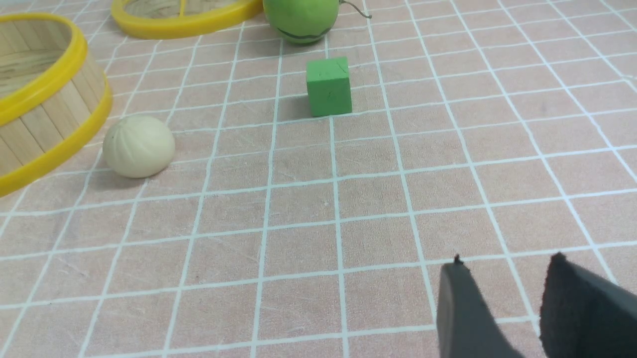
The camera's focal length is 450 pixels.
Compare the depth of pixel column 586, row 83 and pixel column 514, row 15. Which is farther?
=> Pixel column 514, row 15
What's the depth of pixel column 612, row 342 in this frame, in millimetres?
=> Roughly 80mm
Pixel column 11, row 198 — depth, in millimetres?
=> Roughly 361mm
